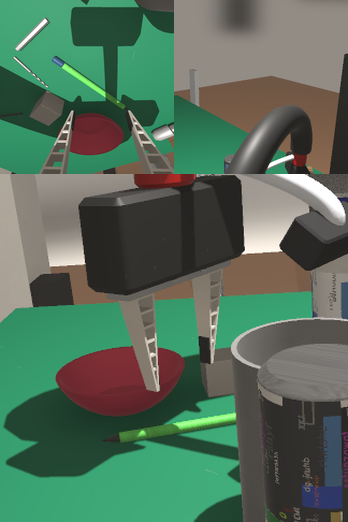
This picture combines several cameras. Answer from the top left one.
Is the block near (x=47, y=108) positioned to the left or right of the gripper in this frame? left
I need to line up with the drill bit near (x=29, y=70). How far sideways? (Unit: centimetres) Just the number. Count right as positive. -9.2
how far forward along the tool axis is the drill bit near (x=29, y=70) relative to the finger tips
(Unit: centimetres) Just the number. 3.7
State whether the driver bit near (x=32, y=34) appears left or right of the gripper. left
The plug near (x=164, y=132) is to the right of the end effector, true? Yes
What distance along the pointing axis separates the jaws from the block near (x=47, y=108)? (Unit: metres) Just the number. 0.009
